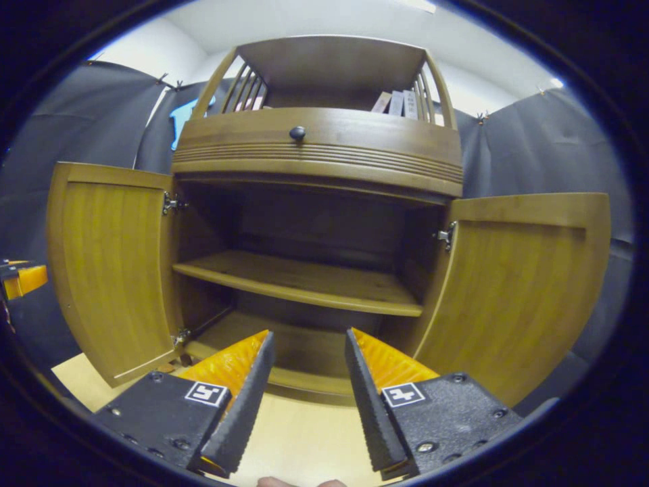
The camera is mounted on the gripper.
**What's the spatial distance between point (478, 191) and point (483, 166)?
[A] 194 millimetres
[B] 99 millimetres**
[A] 194 millimetres

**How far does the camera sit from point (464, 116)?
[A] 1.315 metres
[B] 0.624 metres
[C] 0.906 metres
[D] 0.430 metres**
[C] 0.906 metres

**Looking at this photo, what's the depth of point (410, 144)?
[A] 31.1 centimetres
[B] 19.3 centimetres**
[A] 31.1 centimetres

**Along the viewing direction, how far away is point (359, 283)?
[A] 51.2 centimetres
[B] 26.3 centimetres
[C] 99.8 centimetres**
[A] 51.2 centimetres

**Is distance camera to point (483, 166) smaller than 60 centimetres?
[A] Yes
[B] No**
[B] No

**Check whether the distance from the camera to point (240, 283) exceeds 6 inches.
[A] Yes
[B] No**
[A] Yes

